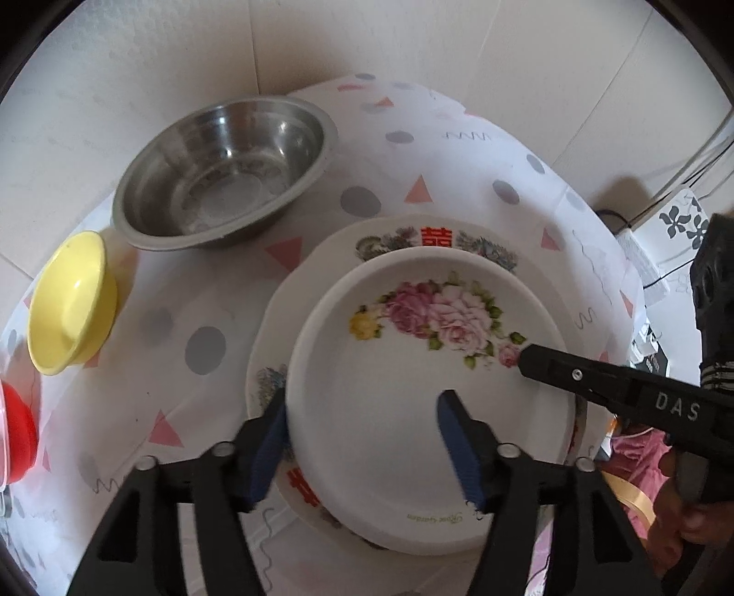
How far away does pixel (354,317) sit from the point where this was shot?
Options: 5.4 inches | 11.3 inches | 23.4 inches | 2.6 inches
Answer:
5.4 inches
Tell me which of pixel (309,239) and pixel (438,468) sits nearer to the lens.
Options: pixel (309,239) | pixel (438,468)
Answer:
pixel (438,468)
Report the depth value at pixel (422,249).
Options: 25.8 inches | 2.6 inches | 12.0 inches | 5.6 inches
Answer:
5.6 inches
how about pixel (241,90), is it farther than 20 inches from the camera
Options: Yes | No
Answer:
No
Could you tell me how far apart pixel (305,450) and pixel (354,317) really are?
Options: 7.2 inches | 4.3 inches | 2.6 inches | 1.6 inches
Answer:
2.6 inches
